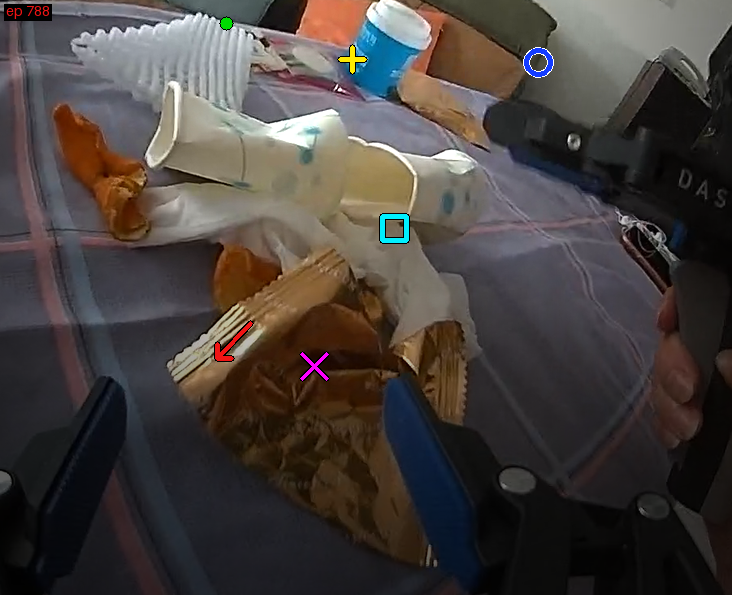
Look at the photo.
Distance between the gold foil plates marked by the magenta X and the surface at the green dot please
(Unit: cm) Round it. 24 centimeters
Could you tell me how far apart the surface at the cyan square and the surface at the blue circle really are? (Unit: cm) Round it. About 152 centimeters, straight-line.
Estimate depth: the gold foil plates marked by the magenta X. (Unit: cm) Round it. It's about 16 centimeters away.
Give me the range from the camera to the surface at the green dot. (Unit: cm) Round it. It's 28 centimeters away.
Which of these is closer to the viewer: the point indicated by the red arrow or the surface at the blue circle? The closer one is the point indicated by the red arrow.
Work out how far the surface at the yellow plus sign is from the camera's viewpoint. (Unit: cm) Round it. The depth is 40 centimeters.
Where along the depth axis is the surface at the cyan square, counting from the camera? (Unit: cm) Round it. Roughly 21 centimeters from the viewpoint.
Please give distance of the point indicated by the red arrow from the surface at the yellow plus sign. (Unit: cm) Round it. Around 35 centimeters, point to point.
